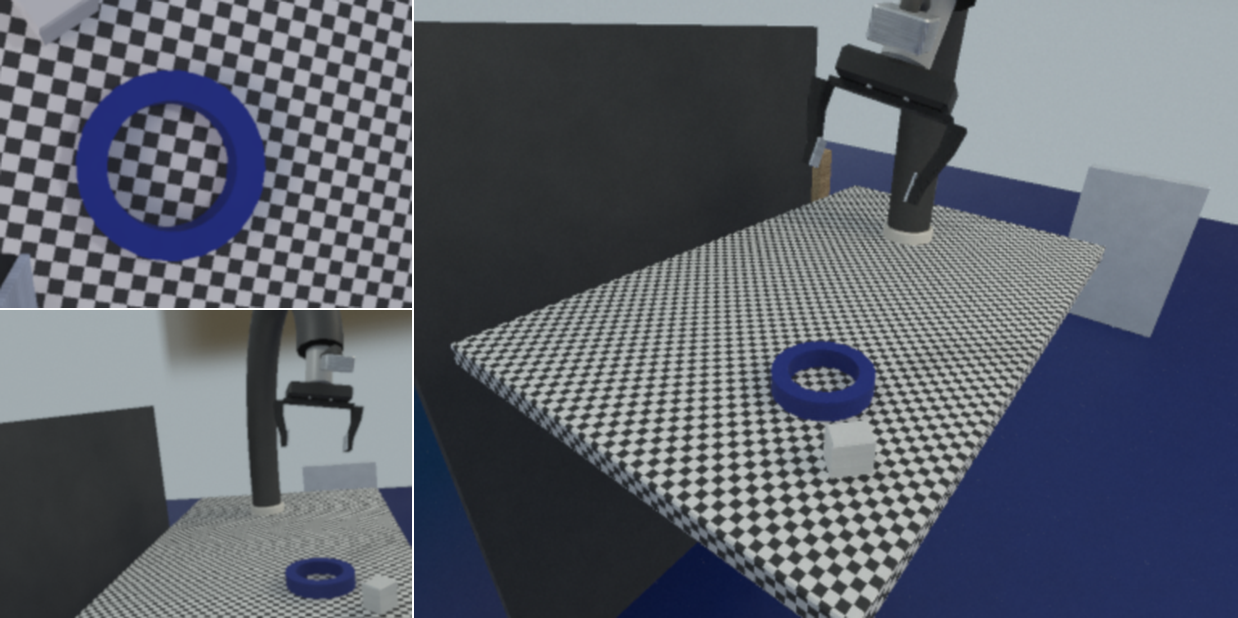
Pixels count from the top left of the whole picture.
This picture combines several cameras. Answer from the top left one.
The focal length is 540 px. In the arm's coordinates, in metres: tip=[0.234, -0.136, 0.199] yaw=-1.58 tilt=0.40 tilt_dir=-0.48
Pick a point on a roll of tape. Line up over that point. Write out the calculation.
Roll of tape: pixel (234, 186)
Spot straight below the gripper: (145, 202)
Error right in the image ≈ 0.051 m
Error up in the image ≈ 0.010 m
Image right, in the arm's axes = (cos(yaw), sin(yaw)) = (cos(-1.58), sin(-1.58)) = (-0.009, -1.000)
Image up, in the arm's axes = (-sin(yaw), cos(yaw)) = (1.000, -0.009)
Move = error right × image right + error up × image up = 0.051 × (-0.009, -1.000) + 0.010 × (1.000, -0.009) = (0.010, -0.051) m
Goal = tip + move = (0.234, -0.136) + (0.010, -0.051) = (0.244, -0.187) m
Length of the move = √(0.010² + (-0.051)²) = 0.052 m
Lined up to begin with (within 0.02 m)? 0.052 ≥ 0.02, so no
